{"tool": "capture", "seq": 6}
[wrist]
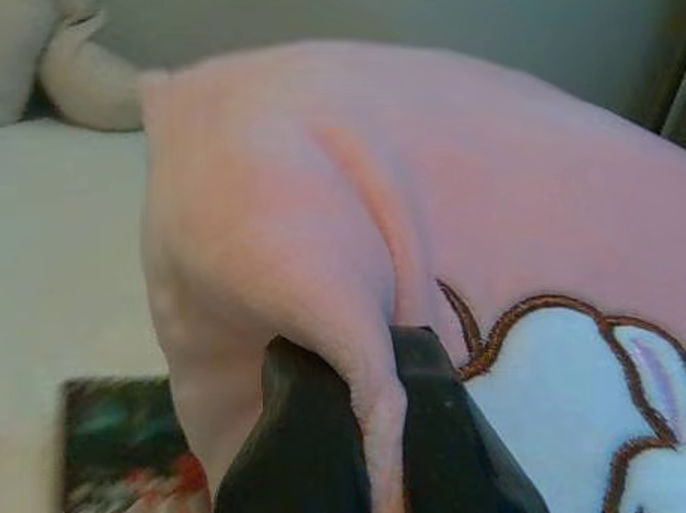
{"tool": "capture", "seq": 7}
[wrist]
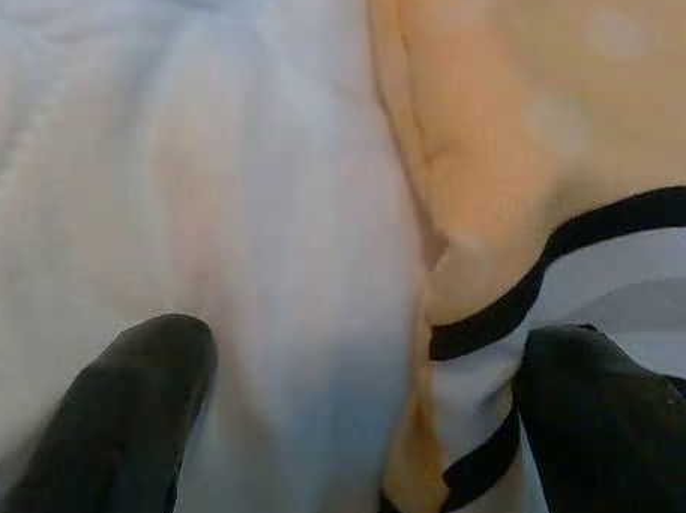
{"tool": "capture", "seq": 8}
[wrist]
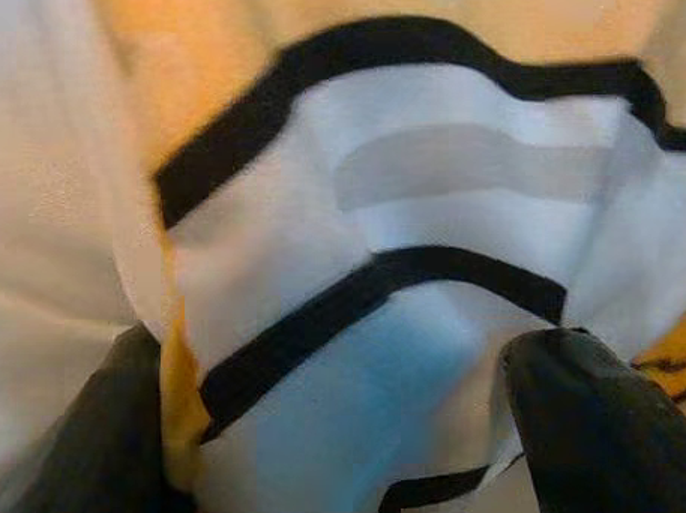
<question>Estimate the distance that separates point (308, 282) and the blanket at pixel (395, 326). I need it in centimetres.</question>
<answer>About 1.4 centimeters.</answer>
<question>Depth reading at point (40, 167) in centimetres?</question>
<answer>About 8.3 centimeters.</answer>
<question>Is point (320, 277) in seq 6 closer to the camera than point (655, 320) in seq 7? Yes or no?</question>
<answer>Yes.</answer>
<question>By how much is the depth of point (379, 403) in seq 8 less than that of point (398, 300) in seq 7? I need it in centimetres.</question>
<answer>2.0 centimeters.</answer>
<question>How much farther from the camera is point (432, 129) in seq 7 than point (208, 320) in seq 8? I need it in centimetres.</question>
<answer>2.8 centimeters.</answer>
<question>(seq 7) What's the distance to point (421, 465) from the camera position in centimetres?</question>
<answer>About 9.2 centimeters.</answer>
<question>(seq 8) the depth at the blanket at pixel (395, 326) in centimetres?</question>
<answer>About 8.0 centimeters.</answer>
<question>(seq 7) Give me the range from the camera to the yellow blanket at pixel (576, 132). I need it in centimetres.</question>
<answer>About 9.6 centimeters.</answer>
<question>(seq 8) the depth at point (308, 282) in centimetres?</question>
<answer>About 7.3 centimeters.</answer>
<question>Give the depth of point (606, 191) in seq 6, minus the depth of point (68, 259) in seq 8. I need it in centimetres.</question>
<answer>7.7 centimeters.</answer>
